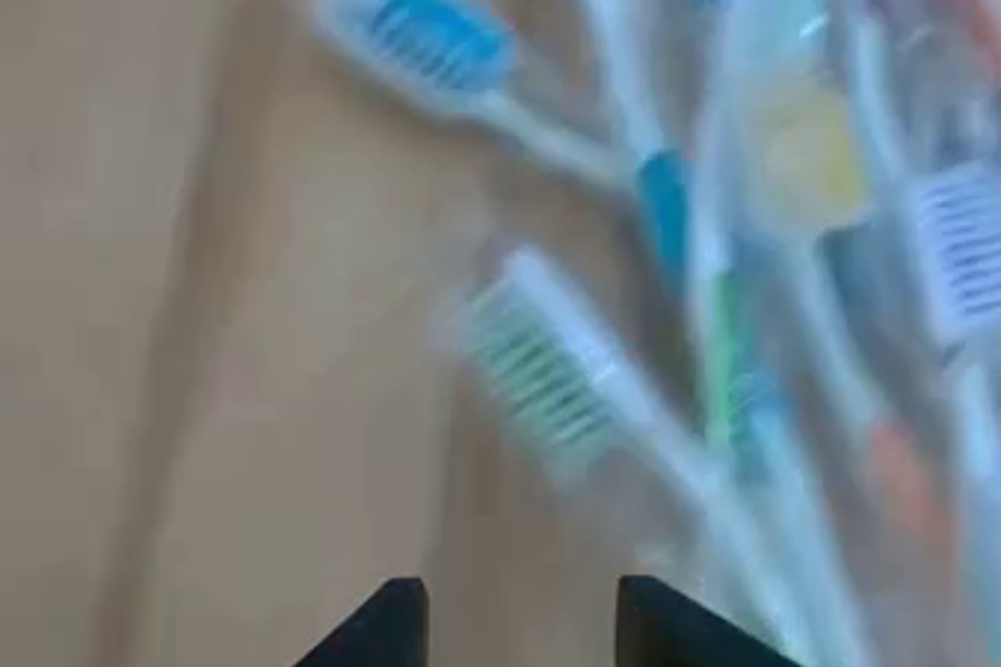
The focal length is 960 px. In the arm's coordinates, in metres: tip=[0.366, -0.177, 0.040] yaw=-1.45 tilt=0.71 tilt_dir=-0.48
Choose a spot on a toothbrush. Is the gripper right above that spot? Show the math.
Toothbrush: pixel (424, 37)
Spot straight below the gripper: (377, 621)
Error right in the picture ≈ 0.002 m
Error up in the picture ≈ 0.094 m
Picture right, in the arm's axes = (cos(yaw), sin(yaw)) = (cos(-1.45), sin(-1.45)) = (0.121, -0.993)
Picture up, in the arm's axes = (-sin(yaw), cos(yaw)) = (0.993, 0.121)
Move = error right × picture right + error up × picture up = 0.002 × (0.121, -0.993) + 0.094 × (0.993, 0.121) = (0.094, 0.009) m
New position = tip + move = (0.366, -0.177) + (0.094, 0.009) = (0.460, -0.168) m
Length of the move = √(0.094² + 0.009²) = 0.094 m
Lined up (within 0.02 m)? 0.094 ≥ 0.02, so no
